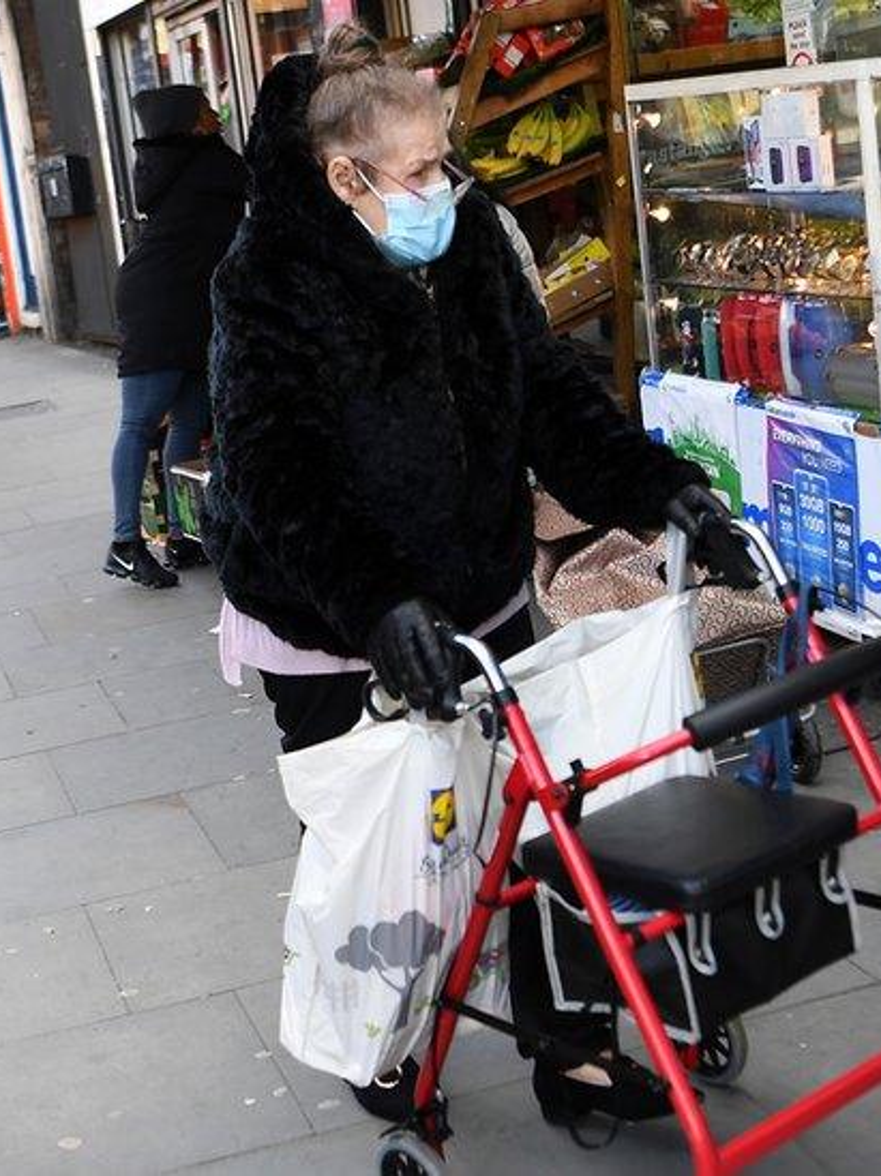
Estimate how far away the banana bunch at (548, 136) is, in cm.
666.8
